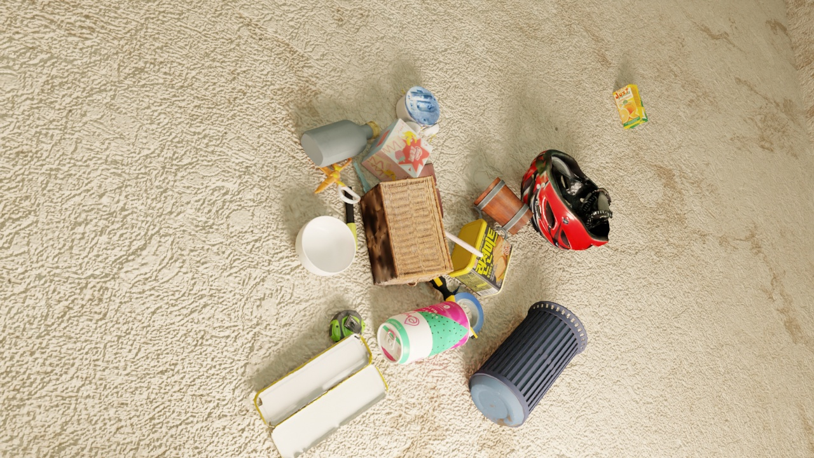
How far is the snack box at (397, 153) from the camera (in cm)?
115.4
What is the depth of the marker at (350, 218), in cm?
108.8
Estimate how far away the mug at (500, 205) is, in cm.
127.3
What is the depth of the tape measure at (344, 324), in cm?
101.5
